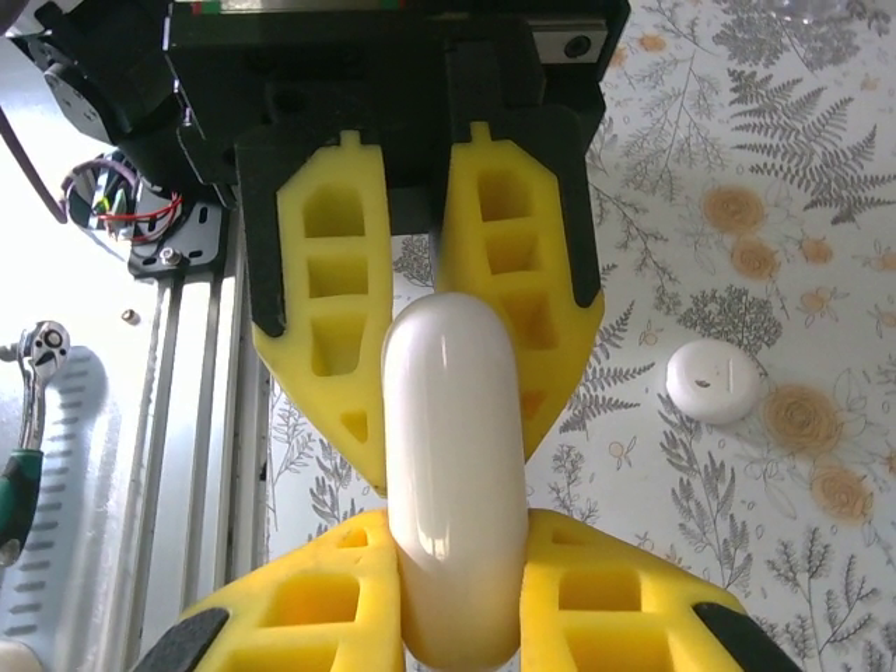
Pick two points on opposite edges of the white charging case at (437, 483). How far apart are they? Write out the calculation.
Actual size ≈ 2.0 cm
Endpoints: (387, 487), (525, 477)
Apparent size = √((525 - 387)² + (487 - 477)²) = 138 px
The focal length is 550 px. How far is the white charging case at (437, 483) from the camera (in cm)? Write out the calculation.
Depth = focal length × actual size / apparent size = 550 × 2.0 / 138 = 8.0 cm
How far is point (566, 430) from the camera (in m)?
0.317
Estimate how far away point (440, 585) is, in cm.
7.2
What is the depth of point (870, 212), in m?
0.357
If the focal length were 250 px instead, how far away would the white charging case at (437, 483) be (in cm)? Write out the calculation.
Depth = focal length × actual size / apparent size = 250 × 2.0 / 138 = 3.6 cm
